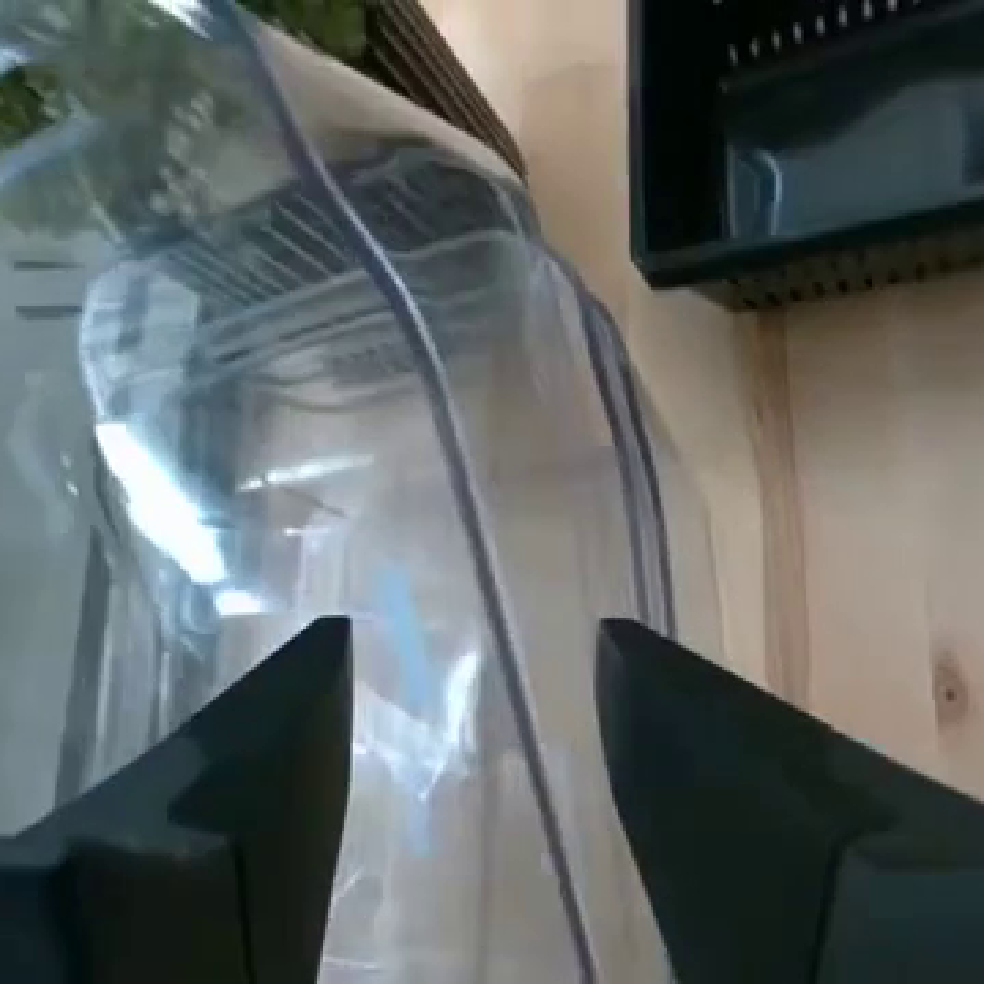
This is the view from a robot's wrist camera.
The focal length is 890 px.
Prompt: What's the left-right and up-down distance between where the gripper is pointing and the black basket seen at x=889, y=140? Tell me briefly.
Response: Approximately 15.4cm right and 6.9cm up.

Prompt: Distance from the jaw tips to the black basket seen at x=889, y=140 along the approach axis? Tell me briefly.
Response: About 22.2cm, forward only.

